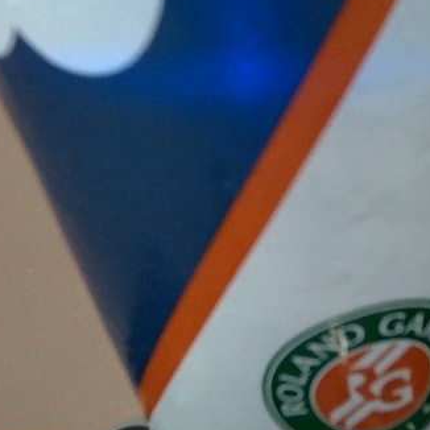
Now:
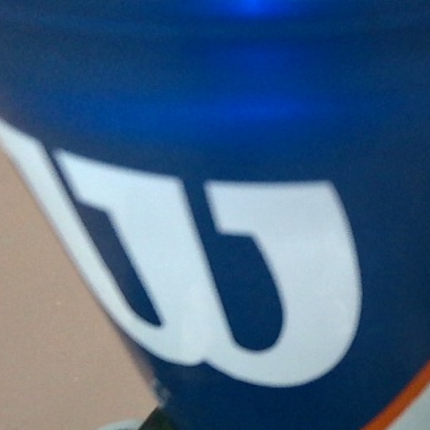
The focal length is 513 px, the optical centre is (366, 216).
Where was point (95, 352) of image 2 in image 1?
[65, 328]
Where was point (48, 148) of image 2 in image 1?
out of view
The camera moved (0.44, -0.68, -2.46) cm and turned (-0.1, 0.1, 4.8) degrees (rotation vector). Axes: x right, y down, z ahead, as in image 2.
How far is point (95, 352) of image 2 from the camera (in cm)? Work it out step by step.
Same point in image 1: (65, 328)
Lens distortion: small
With the camera's turn undone = (65, 328) rotated by (0.1, -0.1, -4.8) degrees = (74, 352)
Disparity in x = 74 - 95 = -21 px
Pixels from centre = 74 - 366 = -292 px
Depth = (focal length * move right - pixels from centre * move ahead) / disparity = (513 * 0.44 - (-292) * (-2.46)) / (-21) = (225.72 - 718.32) / (-21) = -492.6 / (-21) = 23.5 cm
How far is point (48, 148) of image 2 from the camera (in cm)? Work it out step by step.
Same point in image 1: out of view, so can't triangulate
Estimated depth ≈ 6.2 cm
